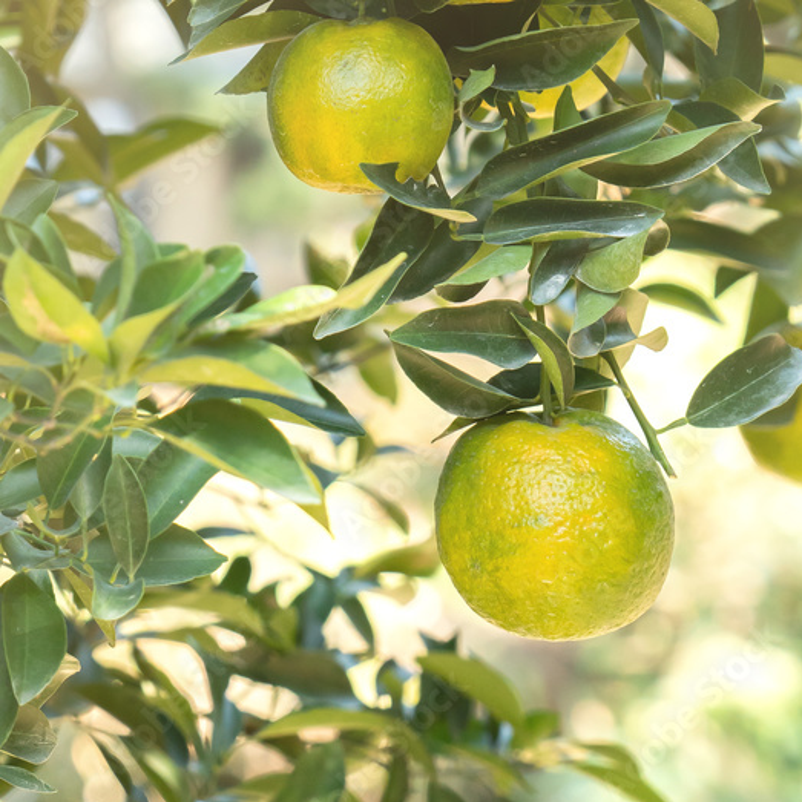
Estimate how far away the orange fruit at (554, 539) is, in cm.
101.3
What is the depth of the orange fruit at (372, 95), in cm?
98.6
